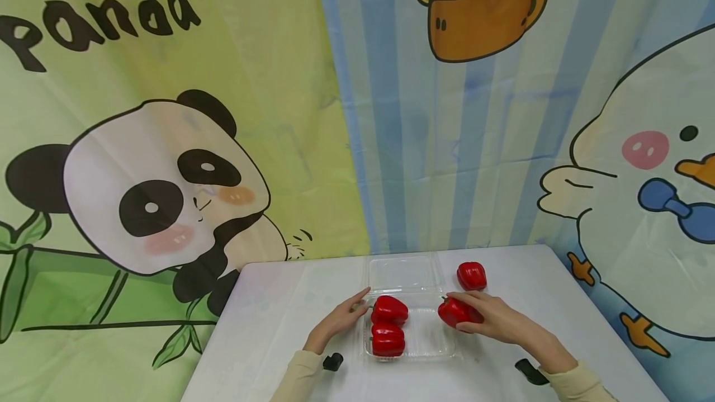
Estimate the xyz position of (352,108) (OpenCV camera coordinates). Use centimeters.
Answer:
(-1.1, -21.4, 54.3)

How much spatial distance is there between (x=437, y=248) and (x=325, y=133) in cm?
53.7

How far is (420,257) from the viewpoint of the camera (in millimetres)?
824

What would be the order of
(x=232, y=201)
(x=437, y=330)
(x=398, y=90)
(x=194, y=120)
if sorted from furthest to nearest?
(x=232, y=201)
(x=437, y=330)
(x=194, y=120)
(x=398, y=90)

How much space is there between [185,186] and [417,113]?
1.857ft

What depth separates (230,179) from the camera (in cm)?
68.4

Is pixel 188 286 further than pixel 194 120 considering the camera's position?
Yes

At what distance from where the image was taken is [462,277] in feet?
2.334

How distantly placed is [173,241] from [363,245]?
1.644 ft

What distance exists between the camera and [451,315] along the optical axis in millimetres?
552

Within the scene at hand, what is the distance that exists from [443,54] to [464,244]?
608 millimetres

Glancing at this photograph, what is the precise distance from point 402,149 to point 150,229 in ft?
1.946

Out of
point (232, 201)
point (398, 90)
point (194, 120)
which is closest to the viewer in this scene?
point (398, 90)

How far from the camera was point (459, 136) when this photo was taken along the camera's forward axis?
0.583m

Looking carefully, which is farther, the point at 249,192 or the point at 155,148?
the point at 249,192

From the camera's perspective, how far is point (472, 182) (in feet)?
2.213

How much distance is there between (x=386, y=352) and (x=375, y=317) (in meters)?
0.087

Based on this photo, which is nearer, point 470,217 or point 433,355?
point 433,355

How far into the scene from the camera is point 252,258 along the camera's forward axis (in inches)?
35.56

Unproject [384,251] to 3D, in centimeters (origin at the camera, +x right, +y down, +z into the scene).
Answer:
(8.8, 18.1, 84.7)

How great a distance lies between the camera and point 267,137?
593mm

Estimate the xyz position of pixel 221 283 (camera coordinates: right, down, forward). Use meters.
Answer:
(-0.403, 0.273, 0.783)

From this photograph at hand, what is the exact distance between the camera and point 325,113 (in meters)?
0.558
